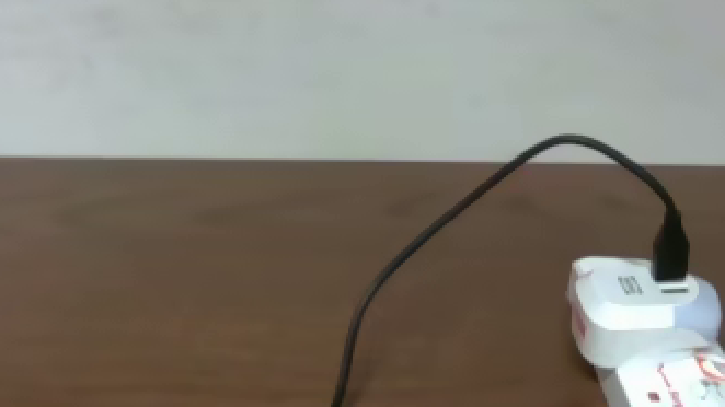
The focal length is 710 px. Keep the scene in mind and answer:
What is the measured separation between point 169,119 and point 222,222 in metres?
0.136

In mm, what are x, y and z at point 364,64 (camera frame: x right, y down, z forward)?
(4, -111, 590)

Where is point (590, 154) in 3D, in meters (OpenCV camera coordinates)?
(0.202, -0.044, 0.614)

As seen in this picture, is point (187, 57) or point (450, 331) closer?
point (450, 331)

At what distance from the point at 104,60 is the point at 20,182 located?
0.382ft

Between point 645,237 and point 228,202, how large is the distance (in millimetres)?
310

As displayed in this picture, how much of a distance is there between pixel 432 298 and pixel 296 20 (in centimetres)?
26.6

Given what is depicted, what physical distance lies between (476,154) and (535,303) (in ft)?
0.728

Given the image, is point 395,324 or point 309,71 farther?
point 309,71

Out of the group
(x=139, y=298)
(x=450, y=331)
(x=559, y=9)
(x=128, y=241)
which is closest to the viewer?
(x=450, y=331)

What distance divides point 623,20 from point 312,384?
391 millimetres

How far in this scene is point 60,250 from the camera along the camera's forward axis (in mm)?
496

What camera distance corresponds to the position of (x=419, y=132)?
0.613 m

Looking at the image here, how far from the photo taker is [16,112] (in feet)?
2.039

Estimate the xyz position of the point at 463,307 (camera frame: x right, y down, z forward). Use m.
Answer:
(0.061, 0.063, 0.421)

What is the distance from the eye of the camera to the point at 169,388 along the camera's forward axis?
0.367 metres

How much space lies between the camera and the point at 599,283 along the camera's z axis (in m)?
0.341

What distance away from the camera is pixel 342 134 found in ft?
2.026

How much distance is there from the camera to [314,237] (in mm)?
503

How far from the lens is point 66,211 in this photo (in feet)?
1.802

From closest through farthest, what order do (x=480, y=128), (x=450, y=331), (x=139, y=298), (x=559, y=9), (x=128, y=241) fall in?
(x=450, y=331), (x=139, y=298), (x=128, y=241), (x=559, y=9), (x=480, y=128)

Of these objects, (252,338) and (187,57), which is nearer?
(252,338)

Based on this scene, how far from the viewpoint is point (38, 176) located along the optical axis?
0.607 metres
